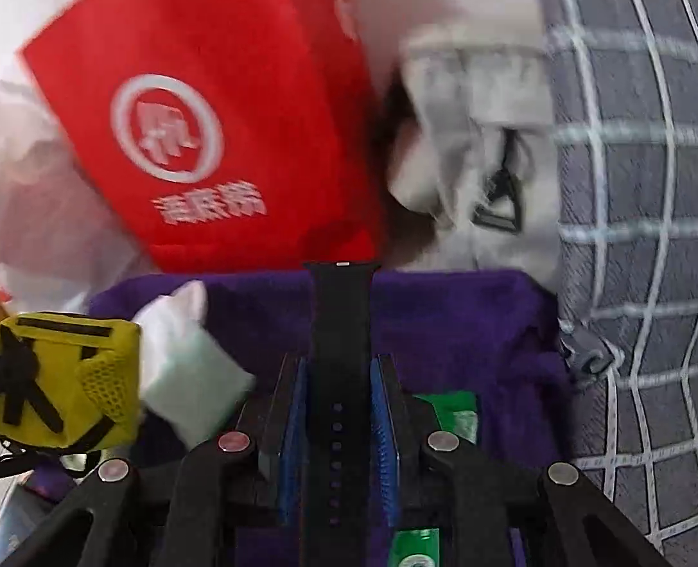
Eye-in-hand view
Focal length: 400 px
Distance from camera to point (466, 65): does it exceed 0.4 metres?
[A] Yes [B] No
B
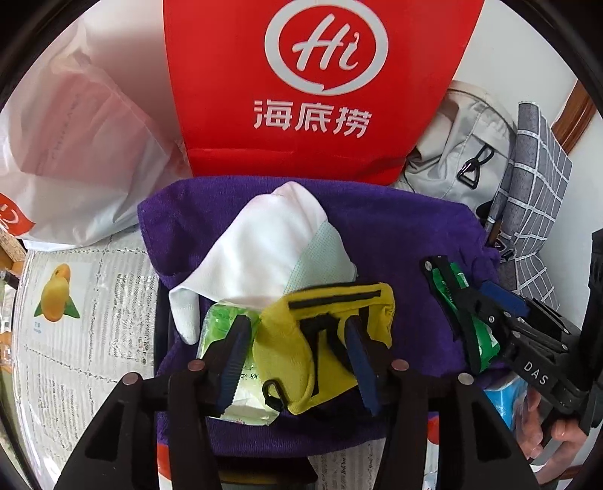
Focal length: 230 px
Distance from camera to point (361, 315): does it exceed 0.08 metres?
[A] No [B] Yes
B
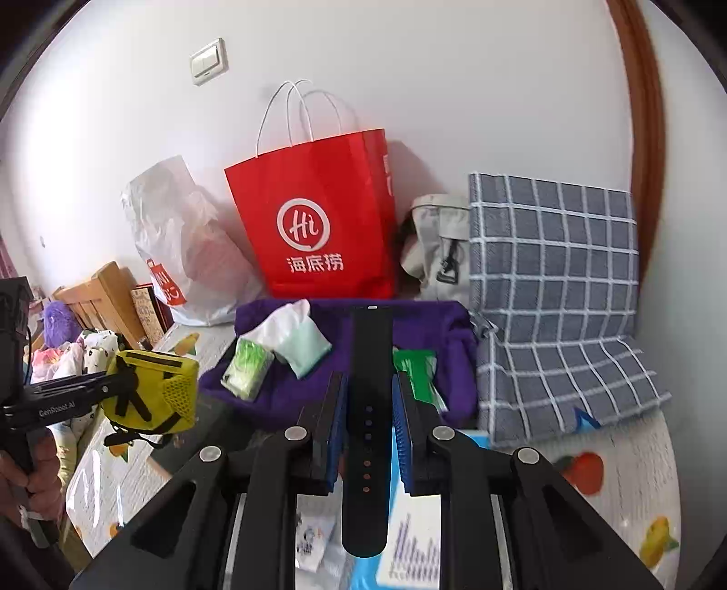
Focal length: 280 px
Distance from camera to point (368, 217): does it exceed 0.9 metres?
[A] No [B] Yes
A
